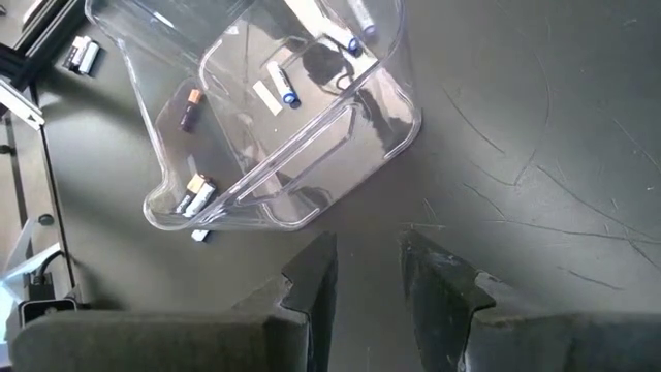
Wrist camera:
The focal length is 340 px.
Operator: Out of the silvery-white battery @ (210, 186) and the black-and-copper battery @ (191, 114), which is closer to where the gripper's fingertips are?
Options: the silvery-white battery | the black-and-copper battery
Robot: the silvery-white battery
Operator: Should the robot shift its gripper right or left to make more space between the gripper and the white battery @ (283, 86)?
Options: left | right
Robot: right
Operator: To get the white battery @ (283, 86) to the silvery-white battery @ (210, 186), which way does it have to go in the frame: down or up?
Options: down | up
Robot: down
